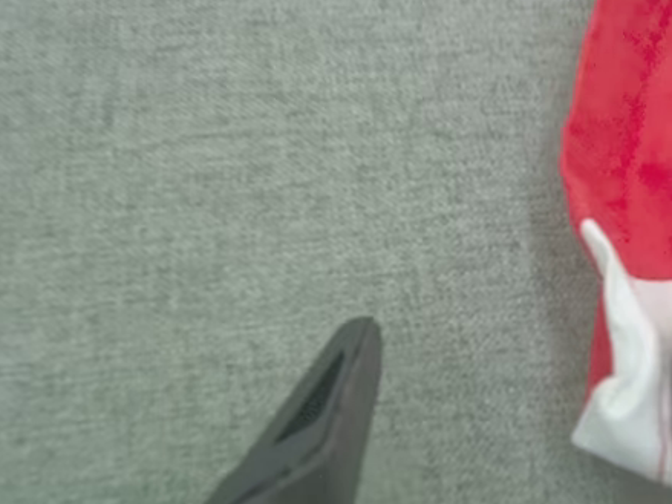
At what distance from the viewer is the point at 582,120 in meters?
0.126

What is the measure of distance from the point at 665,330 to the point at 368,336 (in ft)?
0.149

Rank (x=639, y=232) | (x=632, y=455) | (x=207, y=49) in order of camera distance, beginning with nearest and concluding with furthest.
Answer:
(x=632, y=455)
(x=639, y=232)
(x=207, y=49)

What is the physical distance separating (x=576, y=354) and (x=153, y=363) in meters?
0.063

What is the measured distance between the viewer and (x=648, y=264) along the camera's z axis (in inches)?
4.46

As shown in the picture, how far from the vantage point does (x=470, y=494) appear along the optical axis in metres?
0.103

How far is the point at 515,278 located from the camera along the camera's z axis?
118 millimetres

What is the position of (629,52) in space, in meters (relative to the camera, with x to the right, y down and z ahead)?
(0.055, -0.038, 0.134)

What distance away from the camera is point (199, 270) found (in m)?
0.125

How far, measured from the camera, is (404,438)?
0.108 meters

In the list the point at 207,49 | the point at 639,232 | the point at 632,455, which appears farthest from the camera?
the point at 207,49

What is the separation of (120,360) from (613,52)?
0.098 meters

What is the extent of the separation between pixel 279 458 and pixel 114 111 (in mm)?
80

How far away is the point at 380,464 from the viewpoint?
0.107 meters

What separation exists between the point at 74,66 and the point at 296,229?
0.052 metres

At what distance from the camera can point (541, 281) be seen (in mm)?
117

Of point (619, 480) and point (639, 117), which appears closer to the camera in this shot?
point (619, 480)

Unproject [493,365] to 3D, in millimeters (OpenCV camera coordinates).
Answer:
(24, 17, 112)

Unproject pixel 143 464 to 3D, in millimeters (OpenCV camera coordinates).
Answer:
(-26, 30, 111)

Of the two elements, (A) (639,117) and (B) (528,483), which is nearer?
(B) (528,483)

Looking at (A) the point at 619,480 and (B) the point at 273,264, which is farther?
(B) the point at 273,264

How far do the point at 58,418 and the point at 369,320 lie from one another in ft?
0.152

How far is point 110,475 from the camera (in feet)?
0.364
